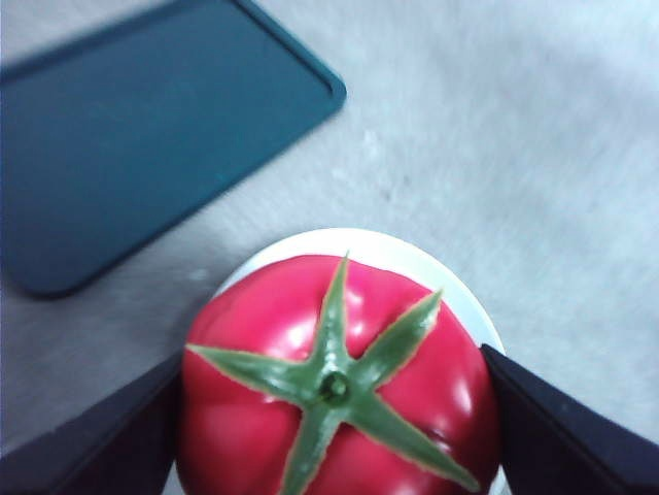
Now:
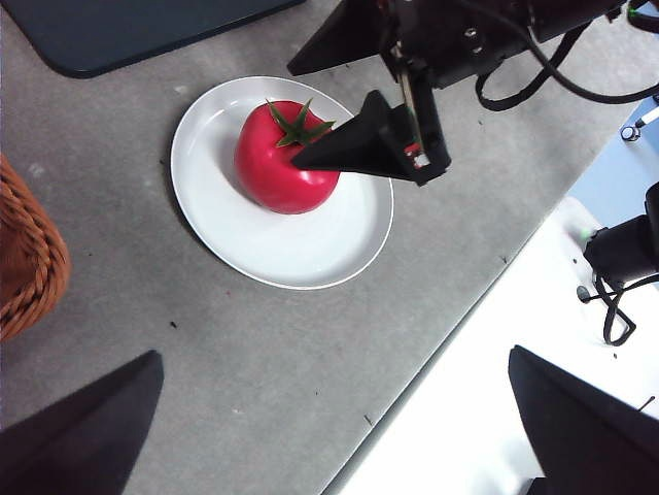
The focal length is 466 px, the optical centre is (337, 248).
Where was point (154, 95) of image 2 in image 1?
[162, 293]
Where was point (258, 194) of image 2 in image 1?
hidden
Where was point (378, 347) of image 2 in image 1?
out of view
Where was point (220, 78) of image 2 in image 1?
[246, 244]
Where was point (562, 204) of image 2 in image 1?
out of view
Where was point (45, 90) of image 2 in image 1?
[18, 328]
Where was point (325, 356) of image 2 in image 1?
out of view
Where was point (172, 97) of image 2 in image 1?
[185, 289]
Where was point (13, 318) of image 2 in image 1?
out of view
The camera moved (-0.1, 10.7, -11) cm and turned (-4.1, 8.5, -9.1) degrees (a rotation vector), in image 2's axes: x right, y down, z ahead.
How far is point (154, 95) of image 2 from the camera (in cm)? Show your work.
In image 1: (162, 293)
Lens distortion: small
Corrected for the turn = (162, 293) rotated by (4.1, -8.5, 9.1) degrees = (76, 226)
Disparity in y = 226 - 95 = 131 px
Pixels from centre = 226 - 248 = -22 px
Depth = (focal length × move down - pixels from centre × move ahead) / disparity = (466 × 10.7 - (-22) × (-11)) / 131 = (4986.2 - 242) / 131 = 4744.2 / 131 = 36.2 cm
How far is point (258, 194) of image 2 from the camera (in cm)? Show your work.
In image 1: hidden, so can't triangulate
Estimated depth ≈ 34.6 cm
